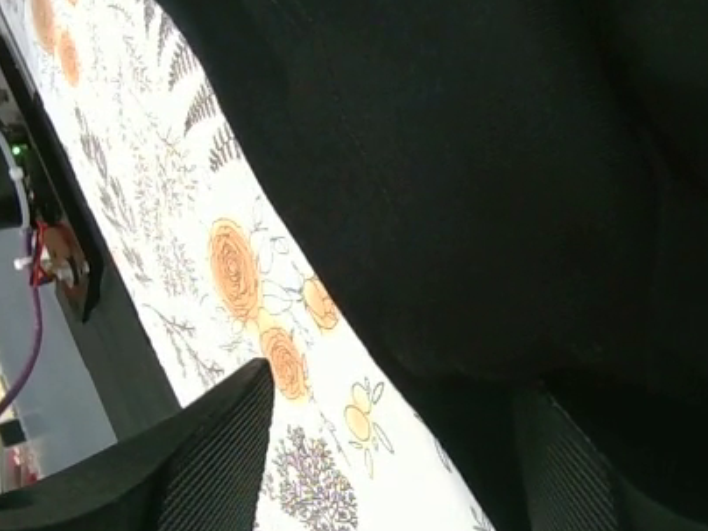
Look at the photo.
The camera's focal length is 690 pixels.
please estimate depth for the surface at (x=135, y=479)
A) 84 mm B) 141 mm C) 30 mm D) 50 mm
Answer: A
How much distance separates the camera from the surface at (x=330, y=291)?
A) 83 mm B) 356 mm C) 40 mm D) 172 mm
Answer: D
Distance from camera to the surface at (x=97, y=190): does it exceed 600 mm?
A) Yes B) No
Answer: B
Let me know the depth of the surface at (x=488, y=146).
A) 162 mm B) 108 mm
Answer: B
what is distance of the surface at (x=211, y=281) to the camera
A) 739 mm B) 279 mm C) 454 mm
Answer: B
